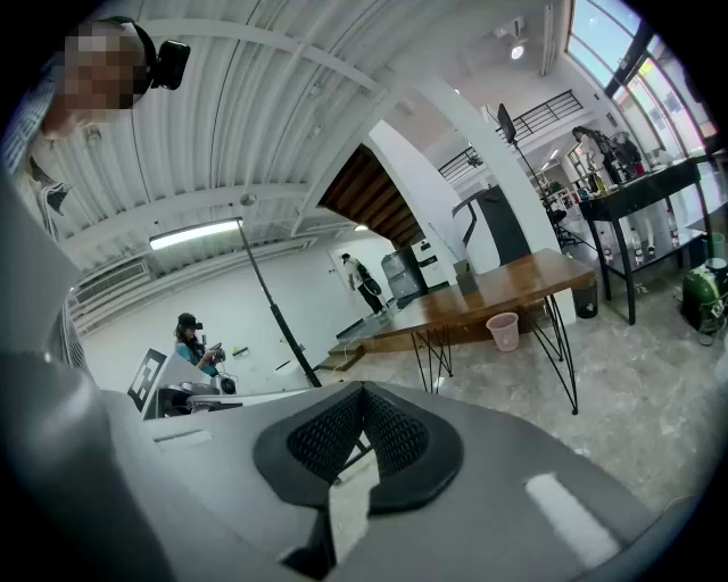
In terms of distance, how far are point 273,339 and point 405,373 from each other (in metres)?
2.531

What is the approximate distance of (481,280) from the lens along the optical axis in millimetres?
885

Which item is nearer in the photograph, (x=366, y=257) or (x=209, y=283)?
(x=209, y=283)

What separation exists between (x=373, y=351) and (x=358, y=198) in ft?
8.872

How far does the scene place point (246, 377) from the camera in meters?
2.475

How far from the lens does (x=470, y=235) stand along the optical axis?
1.663 metres

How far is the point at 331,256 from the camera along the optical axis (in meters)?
4.410

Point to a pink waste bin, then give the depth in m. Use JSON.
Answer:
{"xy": [501, 331], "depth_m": 1.125}

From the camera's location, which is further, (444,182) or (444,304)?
(444,182)

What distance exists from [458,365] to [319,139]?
115.44 inches

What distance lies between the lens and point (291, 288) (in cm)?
356.3

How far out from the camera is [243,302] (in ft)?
9.521

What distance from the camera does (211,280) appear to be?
2644 mm

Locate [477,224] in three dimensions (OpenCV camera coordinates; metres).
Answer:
(1.184, -0.730, 1.543)

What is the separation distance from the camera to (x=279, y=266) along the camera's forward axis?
3.537m

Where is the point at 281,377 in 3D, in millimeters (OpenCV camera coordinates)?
(-1410, 1436, 2596)

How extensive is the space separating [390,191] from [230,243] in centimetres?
304.9

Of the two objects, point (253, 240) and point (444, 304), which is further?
point (253, 240)
